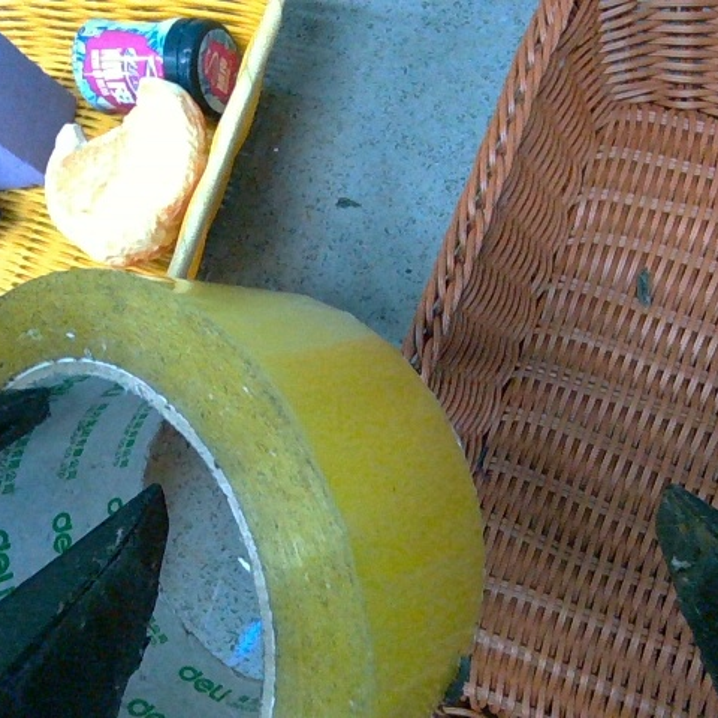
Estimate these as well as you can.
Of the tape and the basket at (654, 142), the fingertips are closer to the tape.
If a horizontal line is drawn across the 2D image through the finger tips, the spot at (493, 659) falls below it.
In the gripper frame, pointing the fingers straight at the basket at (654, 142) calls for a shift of 12.9 cm right and 2.3 cm up.
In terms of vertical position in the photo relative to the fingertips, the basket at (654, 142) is further up.
